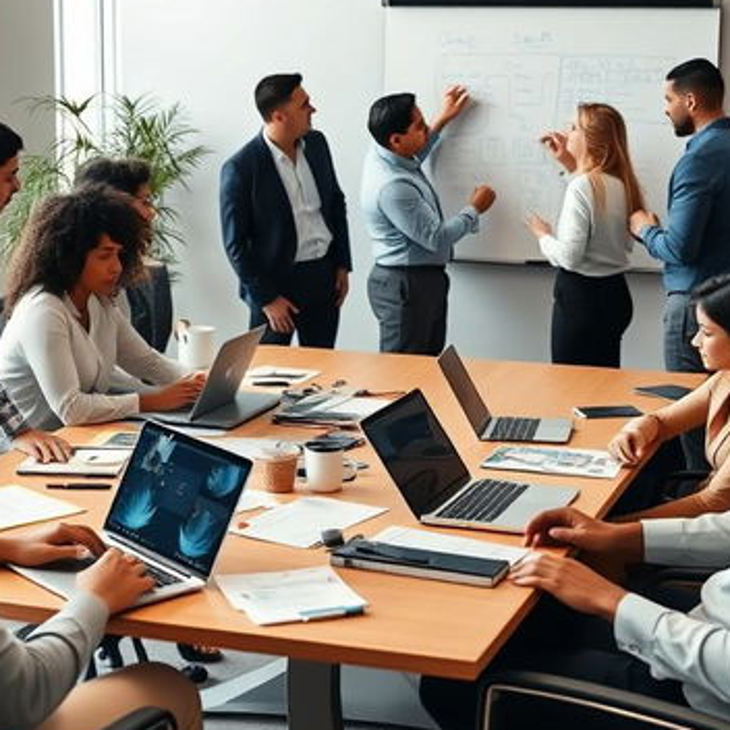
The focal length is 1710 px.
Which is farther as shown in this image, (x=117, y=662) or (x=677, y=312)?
(x=677, y=312)

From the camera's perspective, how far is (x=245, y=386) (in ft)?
15.5

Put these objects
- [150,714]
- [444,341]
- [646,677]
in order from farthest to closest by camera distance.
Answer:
1. [444,341]
2. [646,677]
3. [150,714]

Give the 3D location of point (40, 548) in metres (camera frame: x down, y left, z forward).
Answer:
(0.32, 0.57, 3.02)

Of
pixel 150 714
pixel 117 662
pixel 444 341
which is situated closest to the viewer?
pixel 150 714

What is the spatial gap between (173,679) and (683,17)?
5041 millimetres

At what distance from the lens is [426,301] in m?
6.79

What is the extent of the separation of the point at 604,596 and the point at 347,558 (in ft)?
1.66

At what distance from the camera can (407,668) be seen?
8.73 ft

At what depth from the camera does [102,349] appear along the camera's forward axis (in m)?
4.50

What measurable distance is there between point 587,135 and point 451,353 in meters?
2.56

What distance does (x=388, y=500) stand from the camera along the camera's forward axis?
358 centimetres

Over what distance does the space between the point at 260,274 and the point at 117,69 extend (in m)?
3.26

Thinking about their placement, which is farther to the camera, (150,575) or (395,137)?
(395,137)

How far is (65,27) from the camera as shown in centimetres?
905

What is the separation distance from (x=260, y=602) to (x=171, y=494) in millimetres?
302

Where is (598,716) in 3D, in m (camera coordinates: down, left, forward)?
(0.55, -0.37, 2.74)

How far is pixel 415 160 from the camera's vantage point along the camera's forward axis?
22.6 ft

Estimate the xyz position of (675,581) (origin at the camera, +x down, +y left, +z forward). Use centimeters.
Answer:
(41, -59, 333)

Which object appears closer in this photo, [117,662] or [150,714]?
[150,714]

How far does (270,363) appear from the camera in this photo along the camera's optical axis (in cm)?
509

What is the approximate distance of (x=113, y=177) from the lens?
5.07m

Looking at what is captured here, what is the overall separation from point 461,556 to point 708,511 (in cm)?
76
